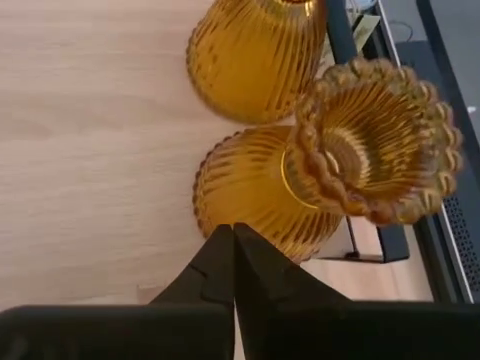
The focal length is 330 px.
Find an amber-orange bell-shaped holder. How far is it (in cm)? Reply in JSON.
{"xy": [365, 159], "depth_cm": 9.4}
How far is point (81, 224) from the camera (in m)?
0.148
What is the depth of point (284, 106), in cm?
15.8
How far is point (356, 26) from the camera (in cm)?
26.7
